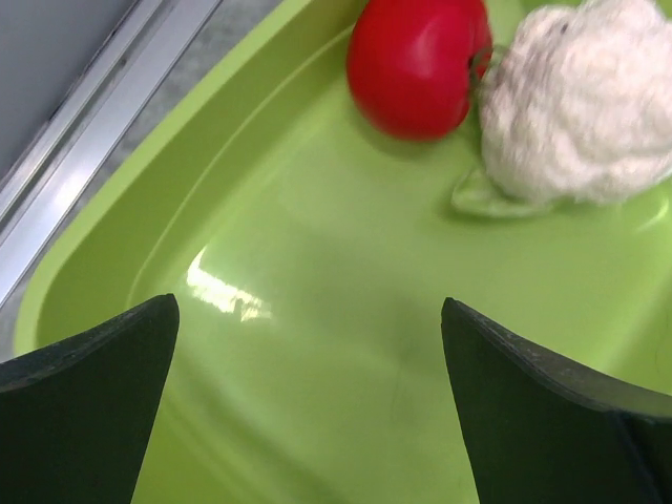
<question>Tell me the sideways offset of the cauliflower relative to the end effector. (in centimeters)</question>
<answer>13.3cm to the right</answer>
<question>Could you work out how far sideways the hand has to go to line up with the tomato? (in centimeters)</question>
<answer>4.7cm to the right</answer>
<question>Measured only along the gripper's pointing direction, how far away from the fingertips is the cauliflower? (in centimeters)</question>
<answer>10.8cm</answer>
